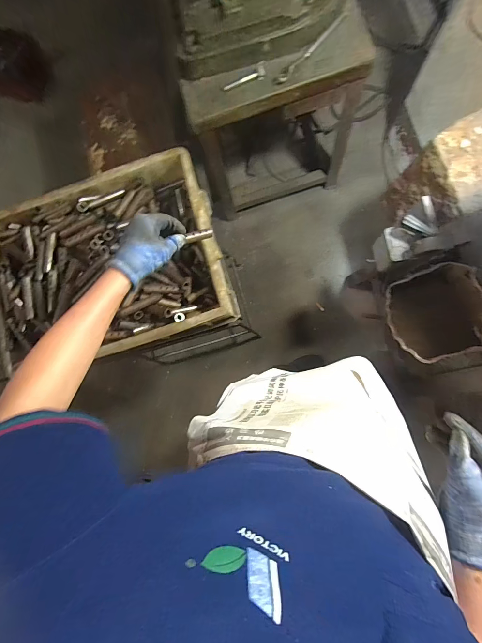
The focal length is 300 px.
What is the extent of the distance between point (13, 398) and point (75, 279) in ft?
1.006

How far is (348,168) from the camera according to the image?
1.437 m

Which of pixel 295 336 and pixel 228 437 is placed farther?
pixel 295 336

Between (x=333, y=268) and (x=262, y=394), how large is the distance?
98.5 cm

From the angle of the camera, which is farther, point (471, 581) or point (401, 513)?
point (471, 581)

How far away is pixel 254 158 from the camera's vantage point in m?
1.433

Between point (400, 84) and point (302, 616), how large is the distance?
184.1 cm

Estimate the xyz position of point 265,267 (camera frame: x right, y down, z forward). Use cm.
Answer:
(11.7, -25.3, 139.6)

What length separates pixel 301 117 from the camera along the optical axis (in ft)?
4.447

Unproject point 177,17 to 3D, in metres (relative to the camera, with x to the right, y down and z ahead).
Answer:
(-0.169, -0.815, 0.796)

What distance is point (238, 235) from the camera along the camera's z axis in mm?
1379

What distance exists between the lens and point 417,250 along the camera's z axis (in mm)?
621

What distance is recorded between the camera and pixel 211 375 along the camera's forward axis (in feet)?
4.561

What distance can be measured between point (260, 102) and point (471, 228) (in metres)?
0.618

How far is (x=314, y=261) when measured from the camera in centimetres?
136.1

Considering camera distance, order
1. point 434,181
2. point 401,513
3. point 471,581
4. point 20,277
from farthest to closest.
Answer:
point 434,181, point 20,277, point 471,581, point 401,513

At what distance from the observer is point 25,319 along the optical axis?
0.558m

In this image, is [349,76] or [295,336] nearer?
[349,76]

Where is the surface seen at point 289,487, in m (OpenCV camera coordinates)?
(0.037, 0.128, 0.229)

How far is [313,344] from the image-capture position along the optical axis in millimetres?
1357

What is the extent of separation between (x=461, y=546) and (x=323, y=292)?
110.6 cm

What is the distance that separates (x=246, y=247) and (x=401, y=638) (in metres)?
1.336

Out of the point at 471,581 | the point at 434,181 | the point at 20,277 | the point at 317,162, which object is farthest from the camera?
the point at 317,162
